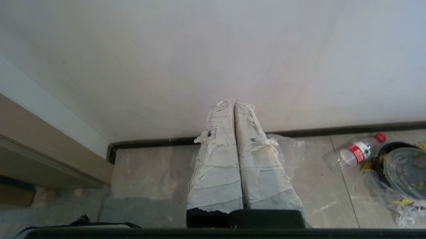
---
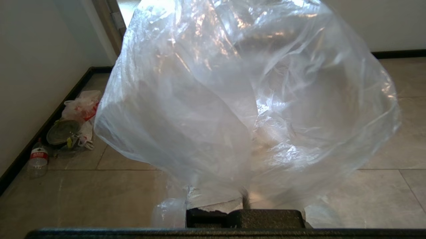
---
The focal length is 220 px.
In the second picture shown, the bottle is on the left.
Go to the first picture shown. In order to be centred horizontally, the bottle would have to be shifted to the left.
